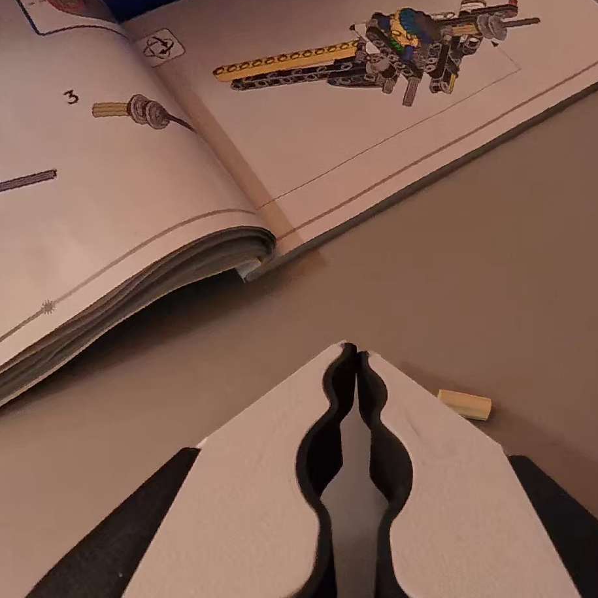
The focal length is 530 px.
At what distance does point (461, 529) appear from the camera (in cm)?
7.3

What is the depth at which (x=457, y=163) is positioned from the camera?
0.691 ft

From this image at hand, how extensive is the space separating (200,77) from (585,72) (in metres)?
0.155

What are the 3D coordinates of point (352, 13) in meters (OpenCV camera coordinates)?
(0.025, -0.115, 0.251)

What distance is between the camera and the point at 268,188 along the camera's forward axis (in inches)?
8.07

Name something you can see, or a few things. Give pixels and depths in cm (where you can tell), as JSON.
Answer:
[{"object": "small tan peg", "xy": [465, 404]}, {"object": "open instruction book", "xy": [159, 135], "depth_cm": 18.3}, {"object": "grey table", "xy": [519, 257], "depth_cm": 18.7}]

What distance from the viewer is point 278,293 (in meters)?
0.186

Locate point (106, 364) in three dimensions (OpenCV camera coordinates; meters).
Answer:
(-0.060, 0.023, 0.175)

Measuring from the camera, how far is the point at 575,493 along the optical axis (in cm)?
14.3

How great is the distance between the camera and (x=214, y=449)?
3.79 inches

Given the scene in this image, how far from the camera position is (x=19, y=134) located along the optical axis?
0.186m

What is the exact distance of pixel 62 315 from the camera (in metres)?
0.159
